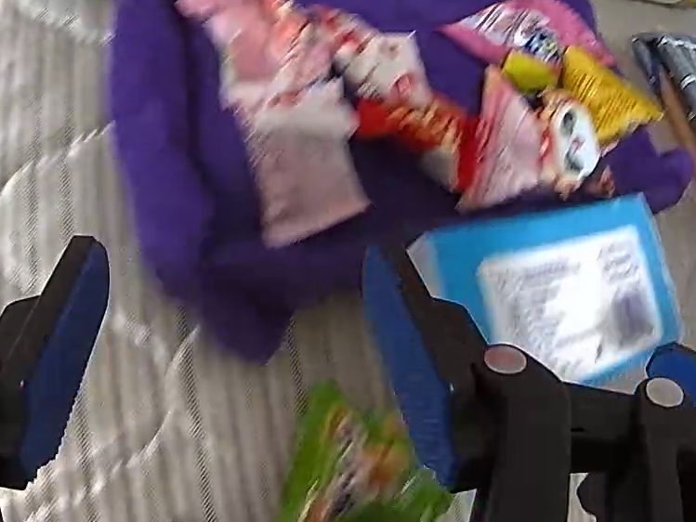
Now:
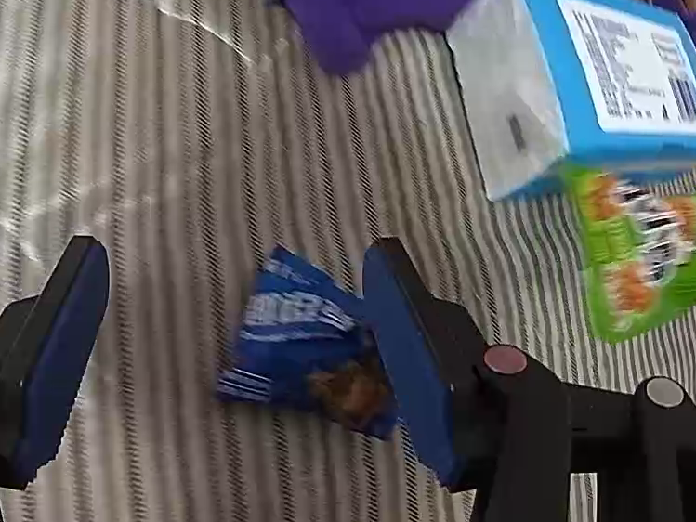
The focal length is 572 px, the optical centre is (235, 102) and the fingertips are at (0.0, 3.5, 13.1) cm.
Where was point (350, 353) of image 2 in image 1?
out of view
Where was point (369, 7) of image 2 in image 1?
[275, 297]
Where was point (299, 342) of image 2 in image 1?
out of view
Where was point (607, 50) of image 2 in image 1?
[535, 308]
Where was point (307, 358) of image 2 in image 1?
out of view
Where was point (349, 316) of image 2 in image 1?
out of view
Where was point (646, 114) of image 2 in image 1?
[575, 364]
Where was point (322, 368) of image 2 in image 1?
out of view
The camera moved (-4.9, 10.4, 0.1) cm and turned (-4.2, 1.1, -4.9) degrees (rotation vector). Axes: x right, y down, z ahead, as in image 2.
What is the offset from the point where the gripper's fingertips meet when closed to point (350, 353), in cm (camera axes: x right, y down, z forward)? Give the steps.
In image 1: out of view, so can't triangulate
Depth by eye ~ 16.5 cm
Right of the camera ~ 3.6 cm
Down from the camera ~ 7.9 cm
Offset = (right, down, depth) - fingertips = (3.6, 7.9, 16.5) - (0.0, 3.5, 13.1) = (3.6, 4.4, 3.4) cm
Between the fingers? no
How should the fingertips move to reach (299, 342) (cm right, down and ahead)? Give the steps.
In image 1: out of view, so can't triangulate
Depth by eye ~ 16.4 cm
Right of the camera ~ 2.0 cm
Down from the camera ~ 7.3 cm
Offset = (right, down, depth) - fingertips = (2.0, 7.3, 16.4) - (0.0, 3.5, 13.1) = (2.0, 3.8, 3.3) cm
Between the fingers? no
